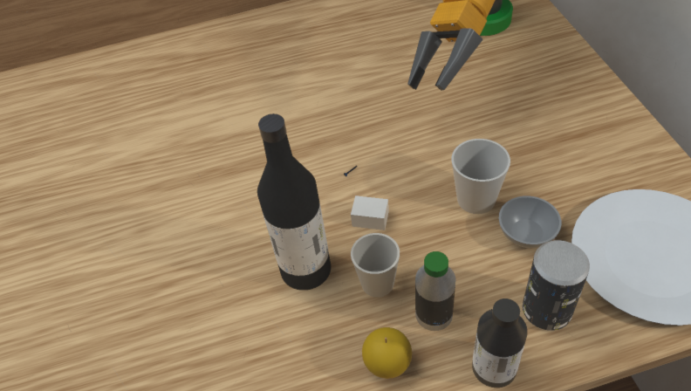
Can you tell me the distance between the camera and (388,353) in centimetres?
81.4

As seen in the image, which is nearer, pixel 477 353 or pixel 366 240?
pixel 477 353

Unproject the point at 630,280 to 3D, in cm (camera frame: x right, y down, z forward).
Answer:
(39.4, 11.8, 91.0)

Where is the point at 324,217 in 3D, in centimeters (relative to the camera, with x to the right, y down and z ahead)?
(-3.2, 3.5, 102.9)

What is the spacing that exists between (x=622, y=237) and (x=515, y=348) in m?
0.311

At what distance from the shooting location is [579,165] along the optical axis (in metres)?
1.053

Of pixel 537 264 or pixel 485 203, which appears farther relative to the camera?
pixel 485 203

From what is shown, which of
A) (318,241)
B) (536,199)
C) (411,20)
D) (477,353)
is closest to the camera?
(477,353)

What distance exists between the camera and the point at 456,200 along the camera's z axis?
3.377 feet

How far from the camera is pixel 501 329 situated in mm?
744

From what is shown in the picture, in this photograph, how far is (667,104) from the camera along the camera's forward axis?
4.313ft

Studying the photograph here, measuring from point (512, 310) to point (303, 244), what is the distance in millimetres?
281

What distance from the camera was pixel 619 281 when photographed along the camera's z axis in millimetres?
910

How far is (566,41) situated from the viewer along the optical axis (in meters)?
1.249

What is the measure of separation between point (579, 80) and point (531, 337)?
1.728 feet

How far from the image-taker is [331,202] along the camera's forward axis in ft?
3.438

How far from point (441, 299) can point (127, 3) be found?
89.9 cm
